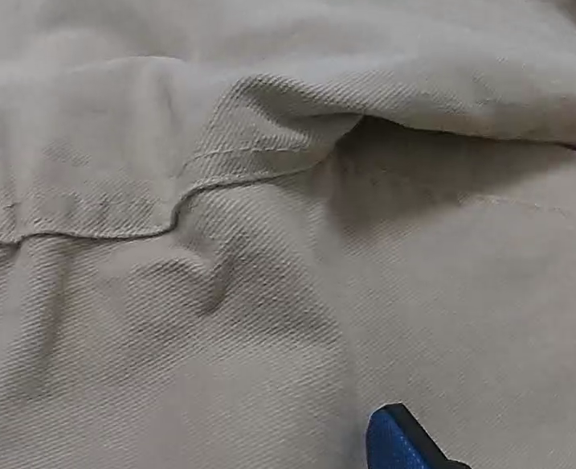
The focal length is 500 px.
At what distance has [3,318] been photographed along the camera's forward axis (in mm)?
85

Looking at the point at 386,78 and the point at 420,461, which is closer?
the point at 420,461

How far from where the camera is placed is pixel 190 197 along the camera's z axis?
0.352ft

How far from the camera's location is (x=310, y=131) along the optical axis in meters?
0.12

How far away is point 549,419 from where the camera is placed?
0.295 feet

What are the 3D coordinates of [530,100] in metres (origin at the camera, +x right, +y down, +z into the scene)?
(0.076, -0.040, 0.135)

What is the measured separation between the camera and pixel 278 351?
0.09m

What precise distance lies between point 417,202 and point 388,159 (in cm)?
1.4

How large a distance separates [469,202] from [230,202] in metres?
0.07

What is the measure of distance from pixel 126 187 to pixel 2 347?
0.05 metres

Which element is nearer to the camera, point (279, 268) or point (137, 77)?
point (279, 268)

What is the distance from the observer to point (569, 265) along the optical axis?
0.390 feet

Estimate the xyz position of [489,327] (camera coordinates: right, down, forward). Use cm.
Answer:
(4.7, 2.0, 10.5)

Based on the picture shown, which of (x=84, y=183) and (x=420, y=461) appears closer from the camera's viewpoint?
(x=420, y=461)

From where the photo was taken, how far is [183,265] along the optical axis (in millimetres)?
98

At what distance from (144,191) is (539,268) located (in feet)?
0.33

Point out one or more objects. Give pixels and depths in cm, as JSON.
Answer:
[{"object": "khaki pants", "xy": [162, 298], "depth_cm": 9.3}]

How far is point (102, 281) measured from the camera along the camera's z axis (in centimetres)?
9.4
